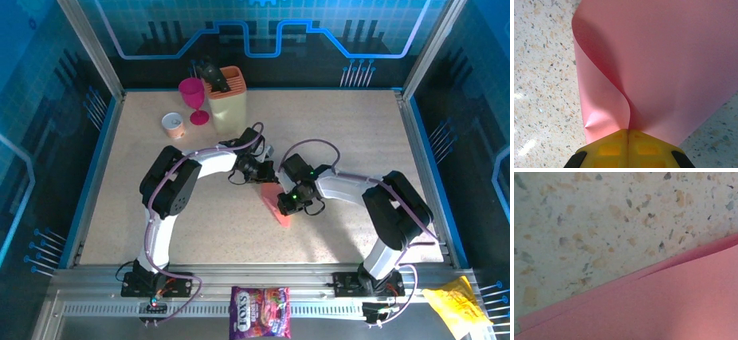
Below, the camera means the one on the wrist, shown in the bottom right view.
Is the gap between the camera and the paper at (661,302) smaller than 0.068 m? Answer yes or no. No.
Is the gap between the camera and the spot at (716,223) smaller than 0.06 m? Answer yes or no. No.
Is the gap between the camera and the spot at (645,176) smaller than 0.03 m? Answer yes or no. No.
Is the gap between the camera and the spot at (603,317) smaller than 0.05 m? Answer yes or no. No.
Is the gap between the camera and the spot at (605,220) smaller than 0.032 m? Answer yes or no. No.
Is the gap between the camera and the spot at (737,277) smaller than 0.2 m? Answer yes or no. Yes.
